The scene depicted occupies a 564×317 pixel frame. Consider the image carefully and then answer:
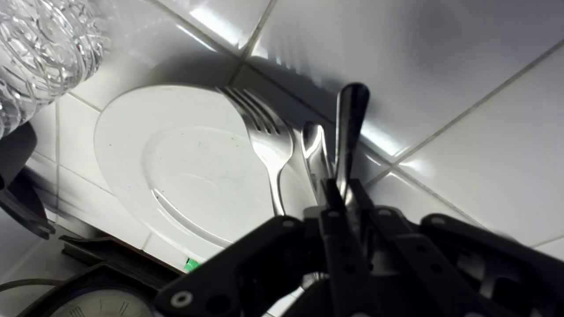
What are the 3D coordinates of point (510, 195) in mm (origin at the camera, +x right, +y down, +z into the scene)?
(132, 20, 189)

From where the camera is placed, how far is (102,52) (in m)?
0.200

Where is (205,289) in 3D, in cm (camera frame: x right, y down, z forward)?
(-2.2, 3.5, 8.8)

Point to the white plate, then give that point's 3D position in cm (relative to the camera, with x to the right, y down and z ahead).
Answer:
(189, 176), at (-7.4, 1.2, 25.4)

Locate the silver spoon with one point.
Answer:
(350, 123)

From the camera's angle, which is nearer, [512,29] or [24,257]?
[512,29]

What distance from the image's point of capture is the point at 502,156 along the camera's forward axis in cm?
17.4

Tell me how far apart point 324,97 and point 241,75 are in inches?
1.95

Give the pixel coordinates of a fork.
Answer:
(273, 148)

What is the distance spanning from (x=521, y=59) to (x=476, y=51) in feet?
0.062

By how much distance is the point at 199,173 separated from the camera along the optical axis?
24.7 cm

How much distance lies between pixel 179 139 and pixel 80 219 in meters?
0.272

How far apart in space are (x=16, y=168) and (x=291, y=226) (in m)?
0.290

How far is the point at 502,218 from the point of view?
20.3 cm

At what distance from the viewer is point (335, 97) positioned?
0.179 m

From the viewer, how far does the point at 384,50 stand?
0.154 meters

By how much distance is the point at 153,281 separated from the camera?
0.411 m

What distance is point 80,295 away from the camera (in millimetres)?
373

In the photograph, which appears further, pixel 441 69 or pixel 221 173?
pixel 221 173

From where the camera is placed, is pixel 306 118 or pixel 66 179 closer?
pixel 306 118
